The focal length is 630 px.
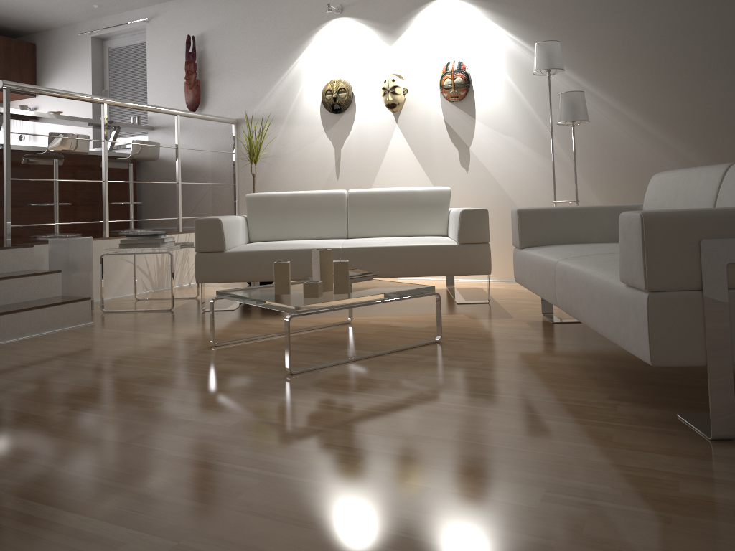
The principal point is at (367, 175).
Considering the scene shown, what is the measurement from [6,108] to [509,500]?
3.92m

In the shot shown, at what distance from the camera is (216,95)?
618 cm

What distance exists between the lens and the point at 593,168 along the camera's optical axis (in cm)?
455

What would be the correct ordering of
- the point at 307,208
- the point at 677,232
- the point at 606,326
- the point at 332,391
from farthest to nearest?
the point at 307,208 > the point at 332,391 > the point at 606,326 > the point at 677,232

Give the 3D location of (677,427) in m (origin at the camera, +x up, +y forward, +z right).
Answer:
(-0.67, 1.67, 0.82)

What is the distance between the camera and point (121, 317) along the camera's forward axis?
3.77 metres

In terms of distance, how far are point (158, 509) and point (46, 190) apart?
16.3ft

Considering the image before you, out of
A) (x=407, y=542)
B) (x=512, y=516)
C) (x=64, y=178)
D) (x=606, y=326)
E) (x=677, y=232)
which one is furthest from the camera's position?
(x=64, y=178)

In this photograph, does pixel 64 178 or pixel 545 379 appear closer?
pixel 545 379

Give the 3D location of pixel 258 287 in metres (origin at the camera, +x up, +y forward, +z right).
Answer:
(-0.53, 2.98, -0.52)

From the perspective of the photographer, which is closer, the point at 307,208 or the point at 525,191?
the point at 307,208

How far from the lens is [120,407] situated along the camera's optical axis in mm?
2010

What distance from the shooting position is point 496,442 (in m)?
1.61

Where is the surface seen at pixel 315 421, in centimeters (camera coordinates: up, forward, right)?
(-71, 182, -15)

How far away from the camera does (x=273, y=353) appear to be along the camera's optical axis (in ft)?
8.85

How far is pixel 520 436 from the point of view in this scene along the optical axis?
1647mm

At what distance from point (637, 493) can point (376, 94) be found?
4314 millimetres

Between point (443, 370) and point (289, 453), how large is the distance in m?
0.88

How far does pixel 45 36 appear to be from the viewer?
7391 millimetres

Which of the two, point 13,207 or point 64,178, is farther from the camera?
point 64,178

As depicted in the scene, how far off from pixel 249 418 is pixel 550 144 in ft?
11.3

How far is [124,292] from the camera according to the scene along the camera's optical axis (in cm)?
475

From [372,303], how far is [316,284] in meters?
0.24
